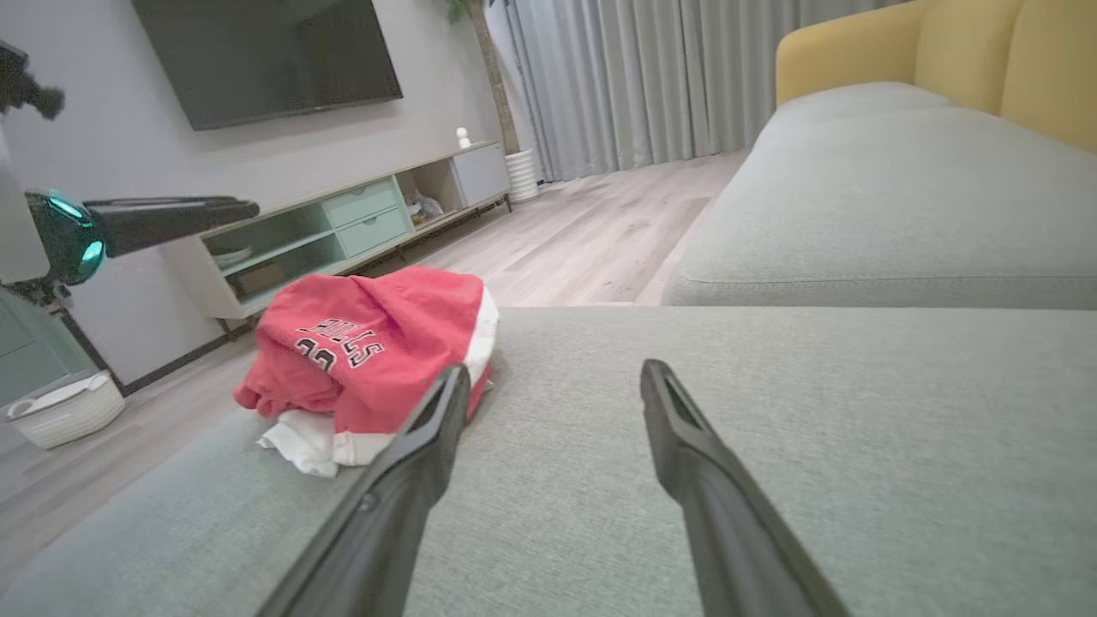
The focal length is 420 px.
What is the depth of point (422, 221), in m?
2.624
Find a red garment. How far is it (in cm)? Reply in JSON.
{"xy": [360, 337], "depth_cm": 27.6}
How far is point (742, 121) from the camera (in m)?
3.046
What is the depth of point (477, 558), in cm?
19.4
